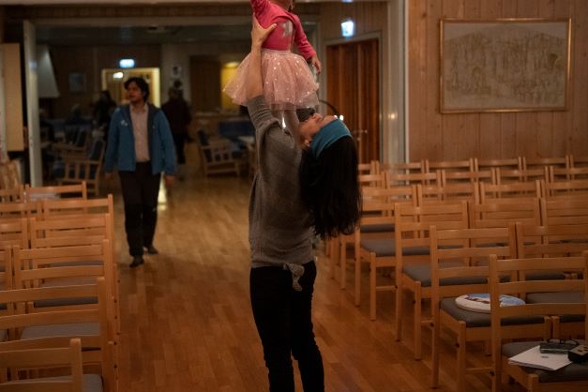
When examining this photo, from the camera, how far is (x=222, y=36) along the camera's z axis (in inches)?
791

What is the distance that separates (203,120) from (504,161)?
1429cm

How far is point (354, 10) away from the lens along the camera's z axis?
10.3 m

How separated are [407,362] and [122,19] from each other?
9121 mm

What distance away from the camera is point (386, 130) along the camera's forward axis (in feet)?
30.1

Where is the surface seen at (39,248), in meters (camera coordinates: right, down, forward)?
(-1.44, 0.30, 4.75)

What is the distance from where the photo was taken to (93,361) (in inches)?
144

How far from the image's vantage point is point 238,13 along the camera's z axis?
42.5ft

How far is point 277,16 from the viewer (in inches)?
145

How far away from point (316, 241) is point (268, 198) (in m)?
4.98

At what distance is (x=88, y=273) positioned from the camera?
4.14 metres

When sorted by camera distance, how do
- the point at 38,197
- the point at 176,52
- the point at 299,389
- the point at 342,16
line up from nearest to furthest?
the point at 299,389
the point at 38,197
the point at 342,16
the point at 176,52

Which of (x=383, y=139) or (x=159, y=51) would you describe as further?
(x=159, y=51)

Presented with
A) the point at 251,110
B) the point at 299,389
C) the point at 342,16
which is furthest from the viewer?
the point at 342,16

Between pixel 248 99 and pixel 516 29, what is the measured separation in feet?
20.1

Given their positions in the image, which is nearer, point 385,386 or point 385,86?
point 385,386

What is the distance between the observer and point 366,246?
6.35 metres

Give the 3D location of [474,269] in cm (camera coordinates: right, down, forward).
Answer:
(96, 39, 455)

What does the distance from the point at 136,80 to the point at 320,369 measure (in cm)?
461

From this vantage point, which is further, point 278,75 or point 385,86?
point 385,86

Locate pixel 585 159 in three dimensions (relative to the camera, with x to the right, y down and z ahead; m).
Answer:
(2.99, -0.37, 8.86)

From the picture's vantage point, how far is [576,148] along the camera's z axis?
9.24m

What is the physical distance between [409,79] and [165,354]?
4.54 meters
